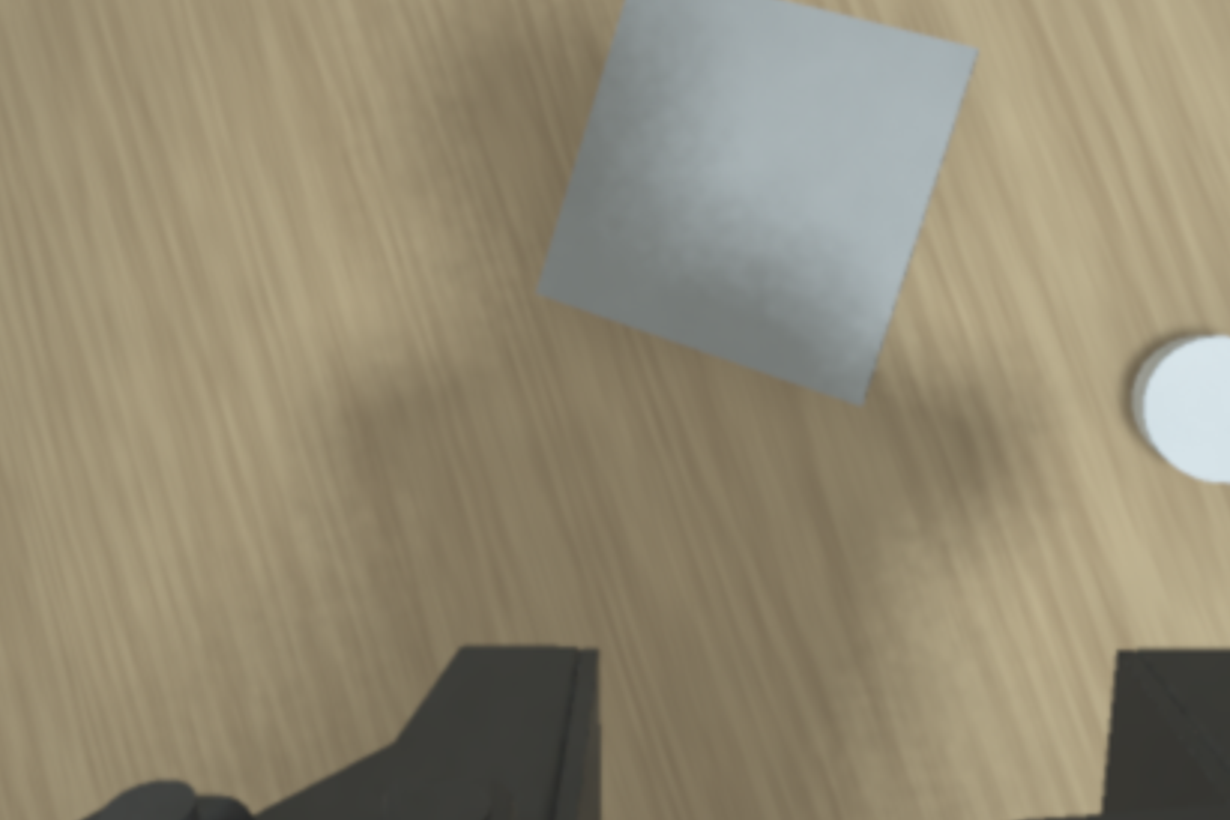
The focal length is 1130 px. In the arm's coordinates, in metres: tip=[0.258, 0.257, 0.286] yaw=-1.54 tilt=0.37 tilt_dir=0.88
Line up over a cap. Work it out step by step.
Cap: pixel (1219, 408)
Spot straight below the gripper: (966, 427)
Error right in the image ≈ 0.063 m
Error up in the image ≈ 0.009 m
Image right, in the arm's axes = (cos(yaw), sin(yaw)) = (cos(-1.54), sin(-1.54)) = (0.031, -1.000)
Image up, in the arm's axes = (-sin(yaw), cos(yaw)) = (1.000, 0.031)
Move = error right × image right + error up × image up = 0.063 × (0.031, -1.000) + 0.009 × (1.000, 0.031) = (0.011, -0.063) m
Goal = tip + move = (0.258, 0.257) + (0.011, -0.063) = (0.269, 0.194) m
Distance to move = √(0.011² + (-0.063)²) = 0.064 m
Lined up before the move (within 0.02 m)? 0.064 ≥ 0.02, so no
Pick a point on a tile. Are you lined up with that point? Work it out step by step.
Tile: pixel (755, 178)
Spot straight below the gripper: (966, 427)
Error right in the image ≈ -0.062 m
Error up in the image ≈ 0.074 m
Image right, in the arm's axes = (cos(yaw), sin(yaw)) = (cos(-1.54), sin(-1.54)) = (0.031, -1.000)
Image up, in the arm's axes = (-sin(yaw), cos(yaw)) = (1.000, 0.031)
Move = error right × image right + error up × image up = -0.062 × (0.031, -1.000) + 0.074 × (1.000, 0.031) = (0.072, 0.064) m
Goal = tip + move = (0.258, 0.257) + (0.072, 0.064) = (0.330, 0.321) m
Distance to move = √(0.072² + 0.064²) = 0.096 m
Lined up (within 0.02 m)? 0.096 ≥ 0.02, so no
